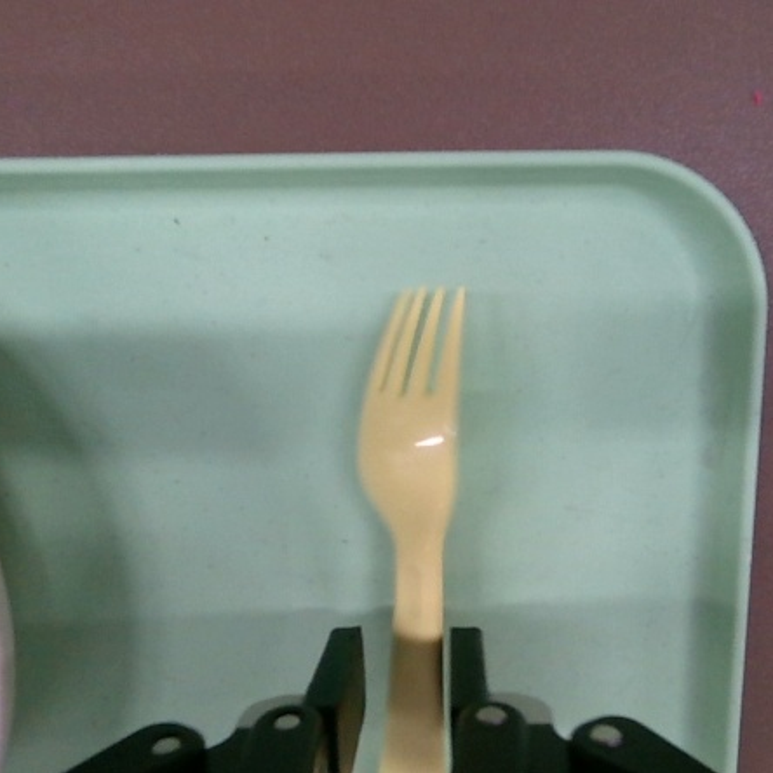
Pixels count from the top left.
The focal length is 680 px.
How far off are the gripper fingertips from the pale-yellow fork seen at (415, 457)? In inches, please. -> 2.1 inches
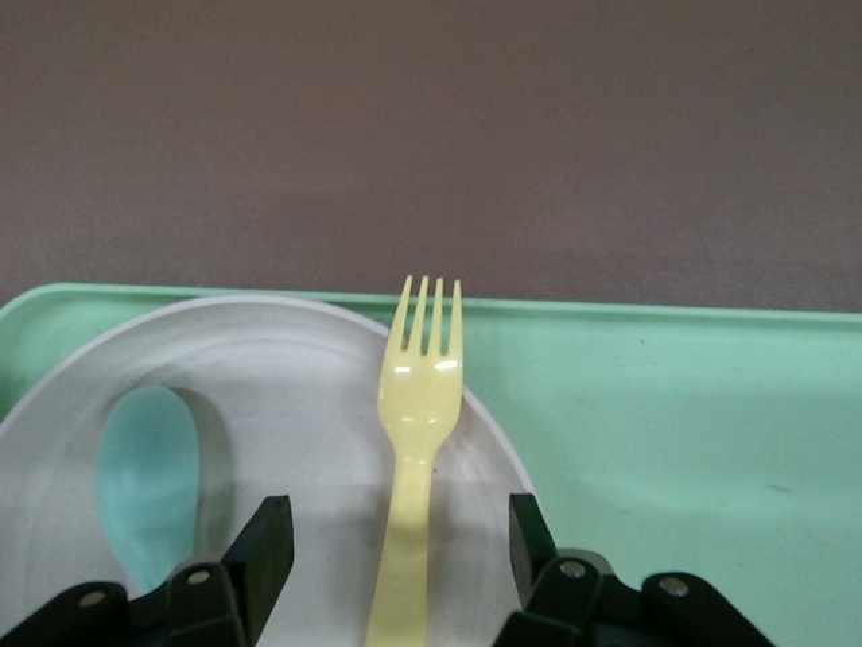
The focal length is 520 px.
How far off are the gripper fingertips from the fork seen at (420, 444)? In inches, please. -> 0.9 inches
